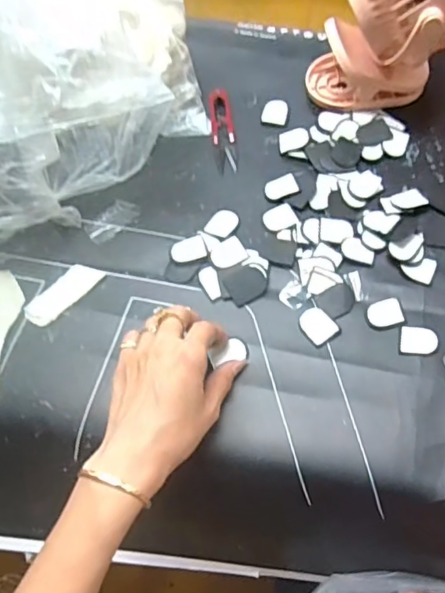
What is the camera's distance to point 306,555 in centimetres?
42.6

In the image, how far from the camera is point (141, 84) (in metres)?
0.442

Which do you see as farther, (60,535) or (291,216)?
(291,216)

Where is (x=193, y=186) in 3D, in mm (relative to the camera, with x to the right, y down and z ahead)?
(-23, -102, 534)

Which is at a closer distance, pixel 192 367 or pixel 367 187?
pixel 192 367

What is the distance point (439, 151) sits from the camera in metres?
0.518

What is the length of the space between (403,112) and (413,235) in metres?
0.162

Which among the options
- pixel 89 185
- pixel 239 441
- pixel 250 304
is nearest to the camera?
pixel 239 441

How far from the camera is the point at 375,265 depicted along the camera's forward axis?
1.494ft

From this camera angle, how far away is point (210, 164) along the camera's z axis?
21.45 inches

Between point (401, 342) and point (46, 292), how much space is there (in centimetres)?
30.8

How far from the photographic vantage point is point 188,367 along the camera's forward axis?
367mm

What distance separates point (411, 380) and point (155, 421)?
20.3 centimetres

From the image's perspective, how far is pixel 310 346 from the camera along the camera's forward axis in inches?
16.94

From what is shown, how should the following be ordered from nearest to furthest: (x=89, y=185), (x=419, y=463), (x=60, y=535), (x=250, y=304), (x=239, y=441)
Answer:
(x=60, y=535), (x=419, y=463), (x=239, y=441), (x=250, y=304), (x=89, y=185)

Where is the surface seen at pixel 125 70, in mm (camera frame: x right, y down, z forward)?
(-67, -167, 441)

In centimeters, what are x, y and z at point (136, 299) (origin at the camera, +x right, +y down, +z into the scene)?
(-7.0, 0.6, 47.7)

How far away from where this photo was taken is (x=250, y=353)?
43.6 centimetres

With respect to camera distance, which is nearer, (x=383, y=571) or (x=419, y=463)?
(x=419, y=463)

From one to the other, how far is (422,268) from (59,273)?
32.2cm

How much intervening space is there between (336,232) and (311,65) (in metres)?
0.219

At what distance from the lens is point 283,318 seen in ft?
1.470

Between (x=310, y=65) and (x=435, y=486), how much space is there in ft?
1.500
